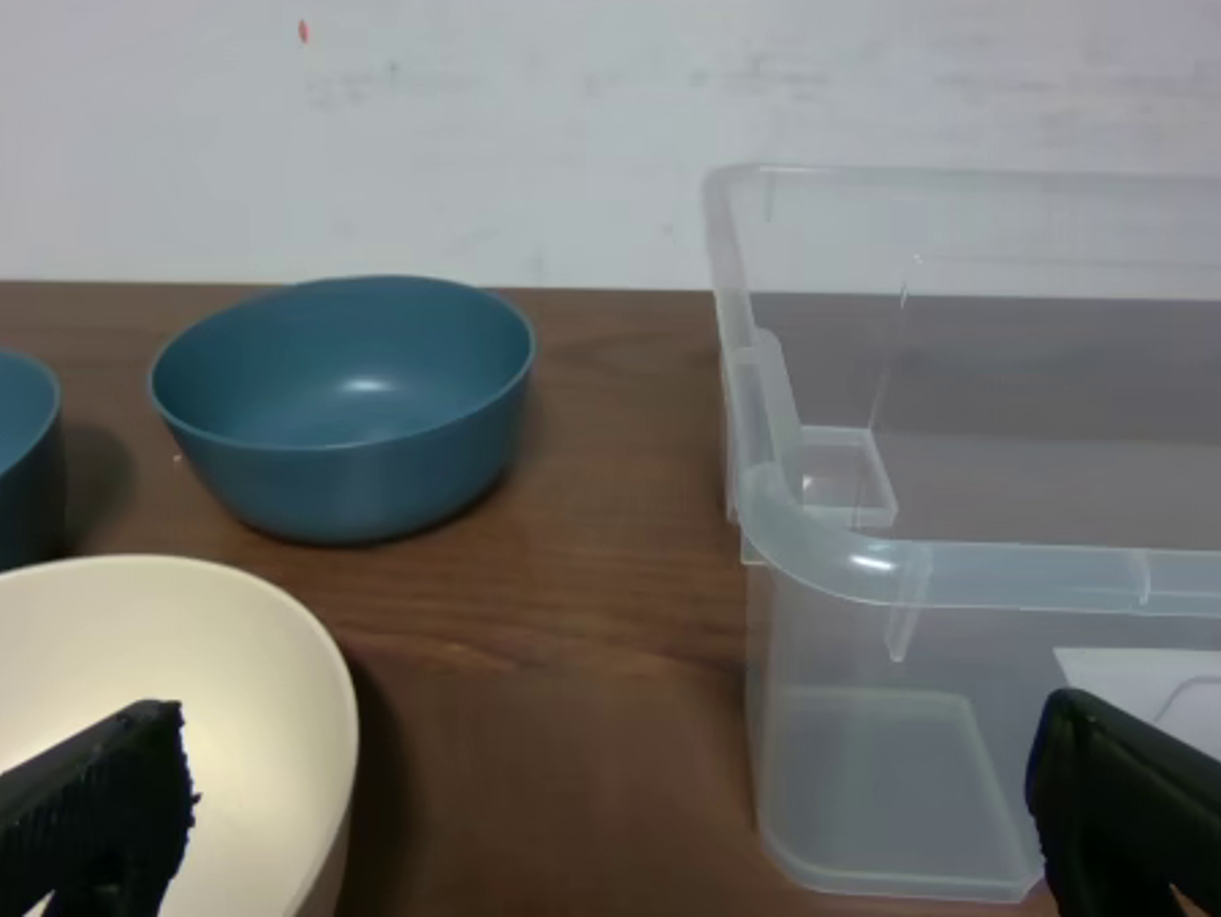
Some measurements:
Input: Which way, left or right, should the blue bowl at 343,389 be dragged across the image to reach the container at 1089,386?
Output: Right.
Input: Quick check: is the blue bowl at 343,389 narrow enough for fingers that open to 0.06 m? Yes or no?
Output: No.
